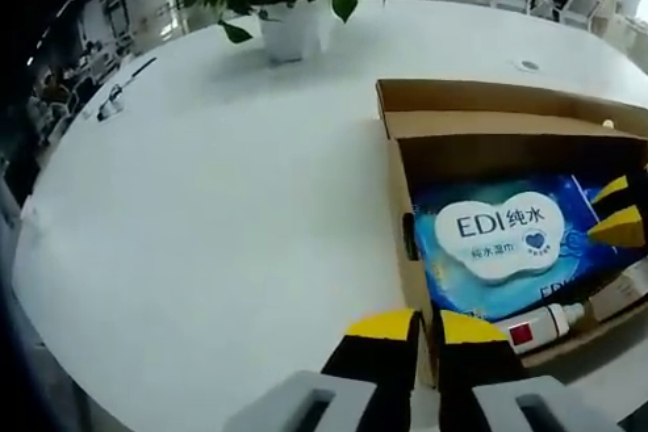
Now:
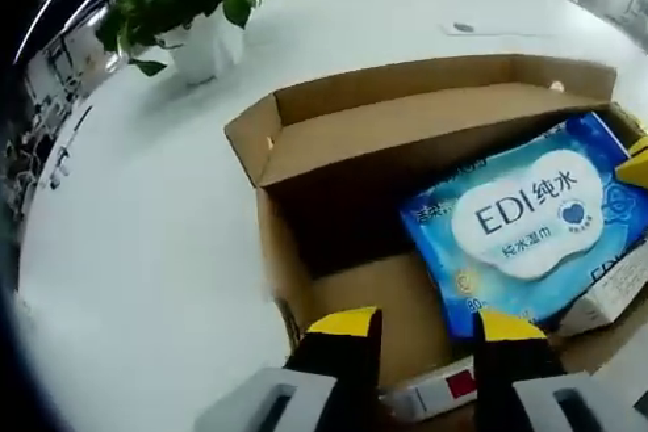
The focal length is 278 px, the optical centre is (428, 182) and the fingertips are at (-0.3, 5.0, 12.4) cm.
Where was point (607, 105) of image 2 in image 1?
[646, 141]
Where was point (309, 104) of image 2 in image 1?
[407, 98]
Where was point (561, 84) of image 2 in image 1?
[612, 122]
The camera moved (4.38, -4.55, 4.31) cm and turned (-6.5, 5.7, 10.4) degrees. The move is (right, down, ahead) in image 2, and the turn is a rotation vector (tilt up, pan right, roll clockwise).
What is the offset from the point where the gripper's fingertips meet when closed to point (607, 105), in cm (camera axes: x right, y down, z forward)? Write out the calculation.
Match in image 1: (646, 141)
Lens distortion: too large to triangulate
Estimated depth ≈ 21.3 cm
Right of the camera ≈ 16.8 cm
Down from the camera ≈ -7.2 cm
Offset = (right, down, depth) - fingertips = (16.8, -7.2, 21.3) - (-0.3, 5.0, 12.4) = (17.1, -12.2, 8.9) cm
Between the fingers? no
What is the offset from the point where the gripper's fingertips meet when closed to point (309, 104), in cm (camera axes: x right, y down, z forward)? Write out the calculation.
Match in image 1: (407, 98)
Lens distortion: too large to triangulate
Estimated depth ≈ 25.8 cm
Right of the camera ≈ -12.2 cm
Down from the camera ≈ -8.0 cm
Offset = (right, down, depth) - fingertips = (-12.2, -8.0, 25.8) - (-0.3, 5.0, 12.4) = (-11.9, -13.0, 13.4) cm
Between the fingers? no
